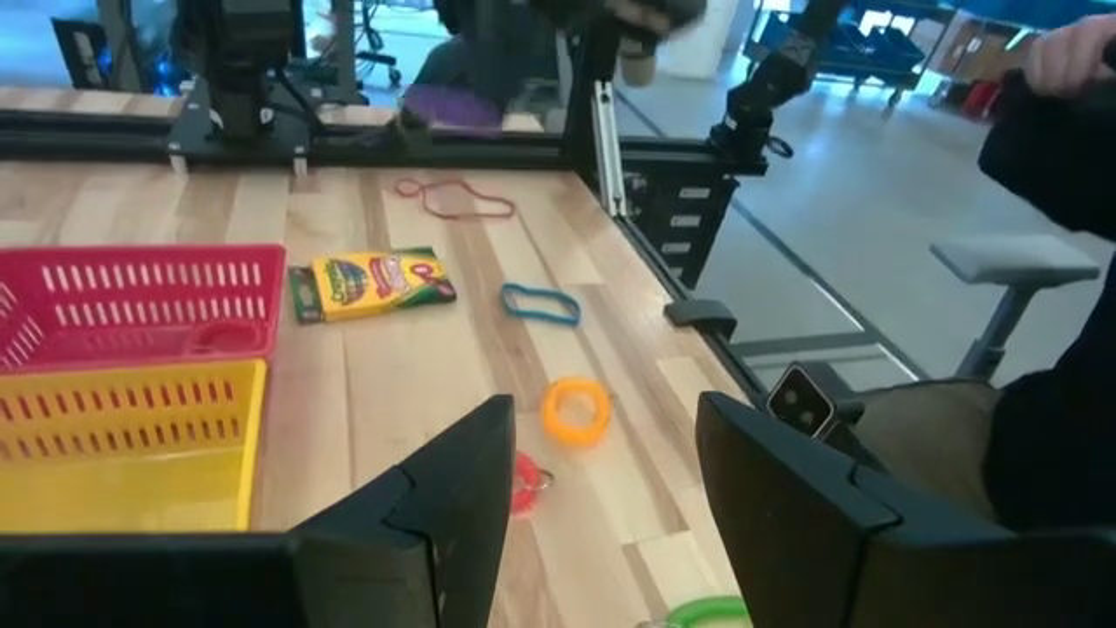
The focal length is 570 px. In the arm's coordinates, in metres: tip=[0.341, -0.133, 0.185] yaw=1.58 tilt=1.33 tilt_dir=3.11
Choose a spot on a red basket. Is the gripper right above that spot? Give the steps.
Red basket: at (107, 306)
Spot straight below the gripper: below the picture
Offset right in the picture ≈ -0.279 m
Offset up in the picture ≈ 0.216 m
Picture right, in the arm's axes = (cos(yaw), sin(yaw)) = (cos(1.58), sin(1.58)) = (-0.009, 1.000)
Picture up, in the arm's axes = (-sin(yaw), cos(yaw)) = (-1.000, -0.009)
Move = offset right * picture right + offset up * picture up = -0.279 * (-0.009, 1.000) + 0.216 * (-1.000, -0.009) = (-0.213, -0.281) m
Target = tip + move = (0.341, -0.133) + (-0.213, -0.281) = (0.128, -0.414) m
Length of the move = sqrt((-0.213)^2 + (-0.281)^2) = 0.353 m
Lined up (within 0.02 m)? 0.353 >= 0.02, so no
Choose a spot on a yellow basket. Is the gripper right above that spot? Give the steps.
Yellow basket: at (129, 443)
Spot straight below the gripper: below the picture
Offset right in the picture ≈ -0.212 m
Offset up in the picture ≈ 0.123 m
Picture right, in the arm's axes = (cos(yaw), sin(yaw)) = (cos(1.58), sin(1.58)) = (-0.009, 1.000)
Picture up, in the arm's axes = (-sin(yaw), cos(yaw)) = (-1.000, -0.009)
Move = offset right * picture right + offset up * picture up = -0.212 * (-0.009, 1.000) + 0.123 * (-1.000, -0.009) = (-0.121, -0.213) m
Target = tip + move = (0.341, -0.133) + (-0.121, -0.213) = (0.220, -0.346) m
Length of the move = sqrt((-0.121)^2 + (-0.213)^2) = 0.245 m
Lined up (within 0.02 m)? 0.245 >= 0.02, so no
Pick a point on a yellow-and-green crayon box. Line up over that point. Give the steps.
Yellow-and-green crayon box: at (354, 285)
Spot straight below the gripper: below the picture
Offset right in the picture ≈ -0.144 m
Offset up in the picture ≈ 0.286 m
Picture right, in the arm's axes = (cos(yaw), sin(yaw)) = (cos(1.58), sin(1.58)) = (-0.009, 1.000)
Picture up, in the arm's axes = (-sin(yaw), cos(yaw)) = (-1.000, -0.009)
Move = offset right * picture right + offset up * picture up = -0.144 * (-0.009, 1.000) + 0.286 * (-1.000, -0.009) = (-0.285, -0.147) m
Target = tip + move = (0.341, -0.133) + (-0.285, -0.147) = (0.056, -0.280) m
Length of the move = sqrt((-0.285)^2 + (-0.147)^2) = 0.321 m
Already lined up (within 0.02 m)? 0.321 >= 0.02, so no
